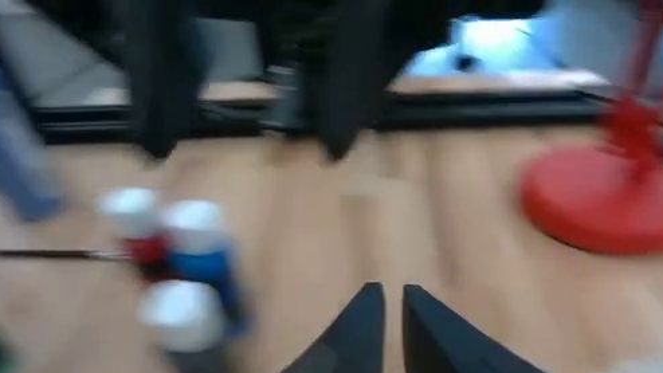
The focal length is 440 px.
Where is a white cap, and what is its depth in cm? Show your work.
Position in the image: (181, 307)
Edges: (181, 281), (181, 350)
Apparent size = 350 - 281 = 69 px
True size ~ 3.2 cm
Depth = focal length * true size / apparent size = 440 * 3.2 / 69 = 20.4 cm
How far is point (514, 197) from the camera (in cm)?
41.8
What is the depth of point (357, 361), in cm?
6.7
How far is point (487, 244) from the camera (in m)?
0.370
